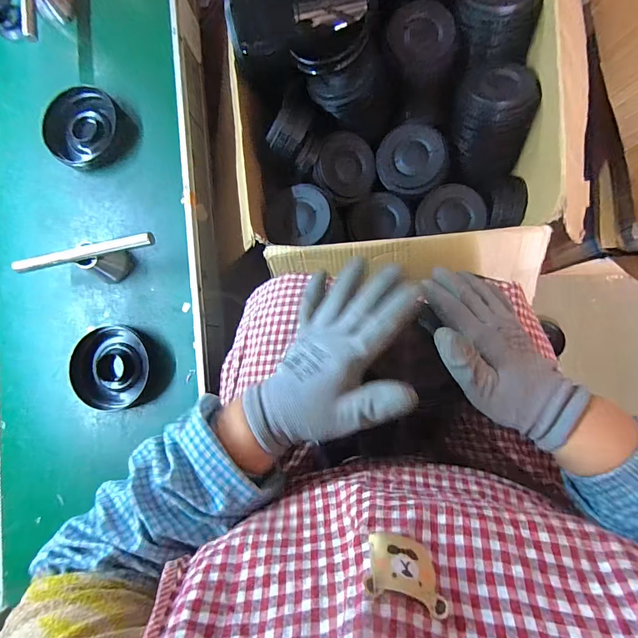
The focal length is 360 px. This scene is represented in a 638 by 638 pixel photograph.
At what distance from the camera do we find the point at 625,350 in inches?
46.93

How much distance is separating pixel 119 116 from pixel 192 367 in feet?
1.335

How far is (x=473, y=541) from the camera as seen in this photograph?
0.690 ft

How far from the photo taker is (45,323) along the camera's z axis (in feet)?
1.858

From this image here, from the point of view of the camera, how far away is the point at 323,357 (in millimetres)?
284

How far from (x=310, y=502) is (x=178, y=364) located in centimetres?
34.0

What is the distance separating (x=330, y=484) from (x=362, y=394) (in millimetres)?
78

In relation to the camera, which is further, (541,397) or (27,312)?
(27,312)

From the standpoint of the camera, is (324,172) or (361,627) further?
(324,172)

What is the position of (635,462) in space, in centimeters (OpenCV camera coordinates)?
(22.2, 10.1, 25.2)

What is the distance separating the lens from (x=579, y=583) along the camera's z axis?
193 millimetres

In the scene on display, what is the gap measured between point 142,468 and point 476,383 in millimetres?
271

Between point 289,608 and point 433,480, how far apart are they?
13.4cm

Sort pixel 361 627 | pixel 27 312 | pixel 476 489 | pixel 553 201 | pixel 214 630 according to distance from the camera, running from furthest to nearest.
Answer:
pixel 27 312 → pixel 553 201 → pixel 476 489 → pixel 214 630 → pixel 361 627

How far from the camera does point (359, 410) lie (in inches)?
10.07

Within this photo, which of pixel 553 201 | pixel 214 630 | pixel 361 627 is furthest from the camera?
pixel 553 201

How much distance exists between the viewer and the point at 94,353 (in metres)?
0.530

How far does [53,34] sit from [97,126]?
202mm

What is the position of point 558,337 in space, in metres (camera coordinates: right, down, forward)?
(0.739, 0.058, 1.111)

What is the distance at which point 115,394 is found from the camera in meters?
0.530

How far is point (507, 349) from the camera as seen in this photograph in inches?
11.36

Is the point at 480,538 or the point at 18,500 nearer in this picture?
the point at 480,538

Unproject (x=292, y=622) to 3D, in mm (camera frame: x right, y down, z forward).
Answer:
(-14, 161, 191)
